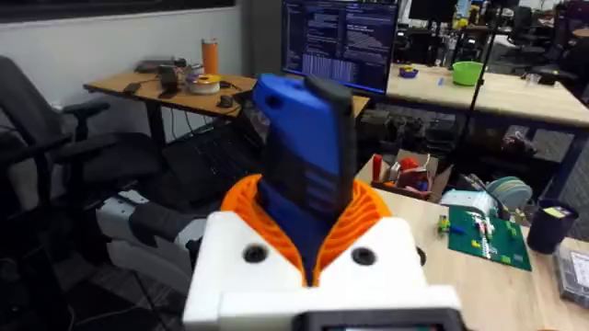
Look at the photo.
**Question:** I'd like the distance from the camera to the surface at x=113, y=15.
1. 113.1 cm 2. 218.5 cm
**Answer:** 2.

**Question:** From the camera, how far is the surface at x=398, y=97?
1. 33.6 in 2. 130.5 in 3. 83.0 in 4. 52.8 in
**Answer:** 3.

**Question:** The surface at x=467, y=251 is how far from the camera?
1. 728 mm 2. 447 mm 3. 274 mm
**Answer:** 1.

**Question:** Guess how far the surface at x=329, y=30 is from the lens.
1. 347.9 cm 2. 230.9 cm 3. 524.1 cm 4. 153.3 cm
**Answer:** 4.

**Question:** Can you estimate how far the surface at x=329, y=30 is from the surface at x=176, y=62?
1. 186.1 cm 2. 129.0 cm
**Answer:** 2.

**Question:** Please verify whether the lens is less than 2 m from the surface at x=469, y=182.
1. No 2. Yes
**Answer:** 2.

